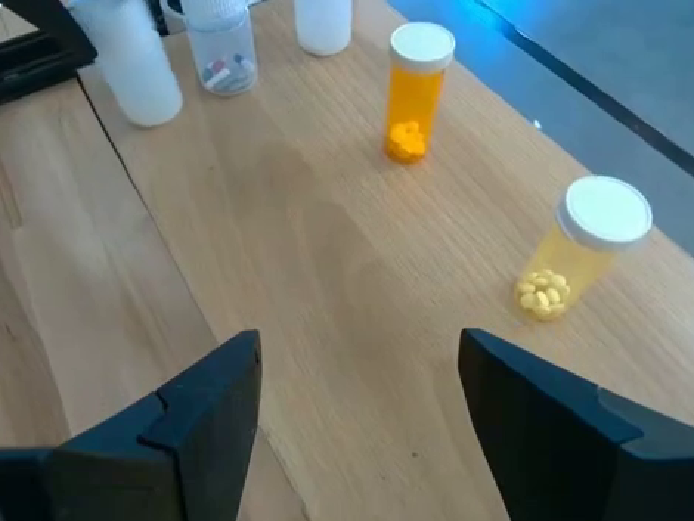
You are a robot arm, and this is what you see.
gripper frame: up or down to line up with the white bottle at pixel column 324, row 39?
Move up.

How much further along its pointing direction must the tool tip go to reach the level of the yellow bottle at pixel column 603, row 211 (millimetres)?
Close to 49 millimetres.

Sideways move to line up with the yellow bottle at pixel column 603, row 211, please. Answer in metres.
About 0.077 metres right.

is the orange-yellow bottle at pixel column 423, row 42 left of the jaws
No.

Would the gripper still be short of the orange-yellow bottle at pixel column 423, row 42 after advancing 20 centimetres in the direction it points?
No.

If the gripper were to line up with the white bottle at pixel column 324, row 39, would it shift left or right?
My answer: left.

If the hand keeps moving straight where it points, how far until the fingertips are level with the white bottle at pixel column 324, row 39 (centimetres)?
21.2 centimetres in the pointing direction.

